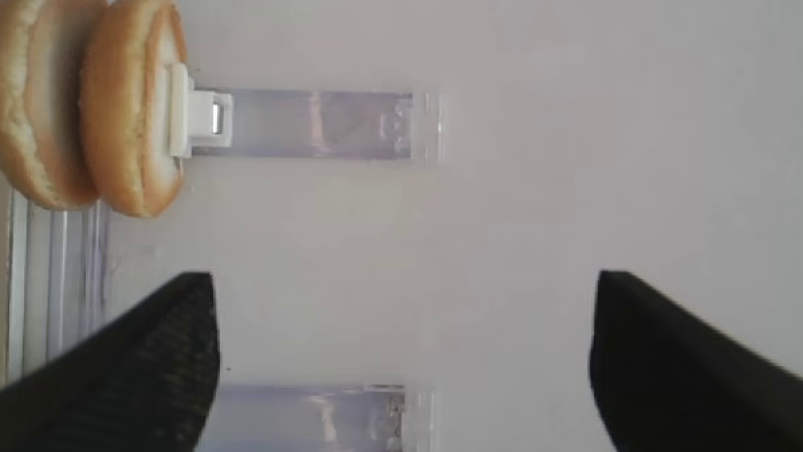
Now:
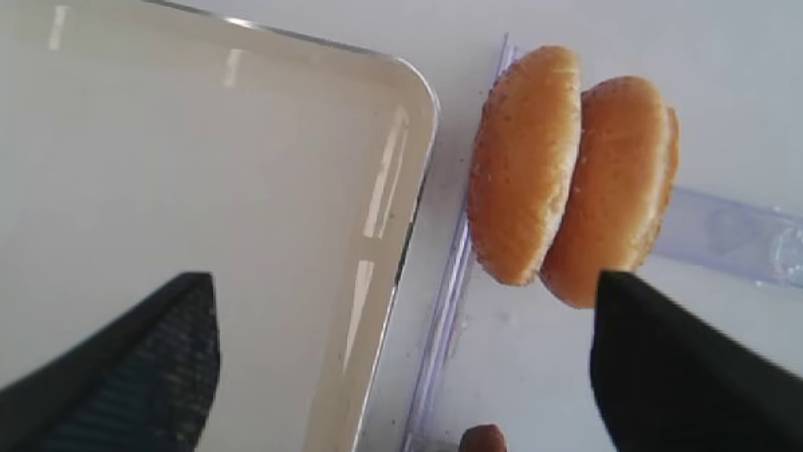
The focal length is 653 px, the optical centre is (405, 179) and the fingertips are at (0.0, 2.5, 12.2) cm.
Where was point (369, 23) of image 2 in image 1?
out of view
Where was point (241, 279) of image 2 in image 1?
out of view
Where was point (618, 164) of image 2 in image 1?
[96, 69]
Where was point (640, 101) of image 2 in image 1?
[123, 9]
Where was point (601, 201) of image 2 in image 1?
[90, 108]
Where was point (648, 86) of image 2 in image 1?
out of view
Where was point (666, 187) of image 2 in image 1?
[145, 80]
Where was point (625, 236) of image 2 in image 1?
[114, 134]
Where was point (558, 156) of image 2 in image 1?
[3, 70]
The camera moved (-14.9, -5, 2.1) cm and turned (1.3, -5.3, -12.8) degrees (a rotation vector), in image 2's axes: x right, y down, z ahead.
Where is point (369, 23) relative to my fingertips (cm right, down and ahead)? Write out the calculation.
In image 1: out of view, so can't triangulate
Depth ~ 32.7 cm
Right of the camera = (x - centre x) * depth / focal length = (369 - 405) * 32.7 / 653 = -1.8 cm
Down from the camera = (y - centre y) * depth / focal length = (23 - 179) * 32.7 / 653 = -7.8 cm
Offset = (right, down, depth) - fingertips = (-1.8, -7.8, 32.7) - (0.0, 2.5, 12.2) = (-1.8, -10.3, 20.5) cm
Between the fingers? no
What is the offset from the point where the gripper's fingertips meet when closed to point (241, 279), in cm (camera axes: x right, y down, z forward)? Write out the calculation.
In image 1: out of view, so can't triangulate
Depth ~ 32.4 cm
Right of the camera = (x - centre x) * depth / focal length = (241 - 405) * 32.4 / 653 = -8.1 cm
Down from the camera = (y - centre y) * depth / focal length = (279 - 179) * 32.4 / 653 = 5.0 cm
Offset = (right, down, depth) - fingertips = (-8.1, 5.0, 32.4) - (0.0, 2.5, 12.2) = (-8.1, 2.5, 20.2) cm
Between the fingers? no
